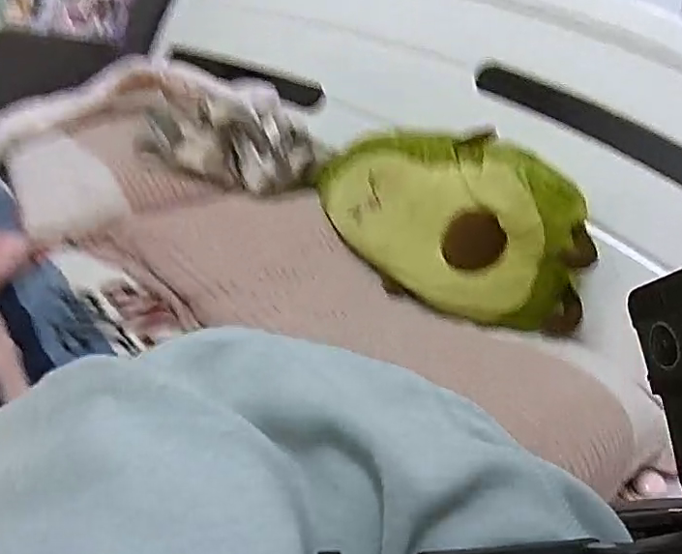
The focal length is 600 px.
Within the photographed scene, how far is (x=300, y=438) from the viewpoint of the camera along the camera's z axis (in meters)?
0.139

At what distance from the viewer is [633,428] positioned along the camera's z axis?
0.544 m

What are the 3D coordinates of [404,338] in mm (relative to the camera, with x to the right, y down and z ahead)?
(68, 65, 632)

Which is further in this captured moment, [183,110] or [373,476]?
[183,110]

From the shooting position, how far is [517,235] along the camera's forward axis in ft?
2.246

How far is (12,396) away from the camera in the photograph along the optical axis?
1.461 ft

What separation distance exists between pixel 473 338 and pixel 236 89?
655 mm

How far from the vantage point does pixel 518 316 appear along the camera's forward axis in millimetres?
685

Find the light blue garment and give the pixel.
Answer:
(167,538)

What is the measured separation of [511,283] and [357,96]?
0.498 m

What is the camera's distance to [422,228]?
2.429ft

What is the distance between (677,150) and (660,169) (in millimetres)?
39

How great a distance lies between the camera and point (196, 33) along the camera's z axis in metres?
1.322

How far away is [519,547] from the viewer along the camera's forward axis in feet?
0.426

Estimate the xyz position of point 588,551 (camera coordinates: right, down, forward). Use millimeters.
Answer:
(64, 64, 128)

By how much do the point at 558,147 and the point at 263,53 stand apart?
64.9cm

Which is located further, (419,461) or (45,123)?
(45,123)

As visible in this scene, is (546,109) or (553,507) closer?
(553,507)
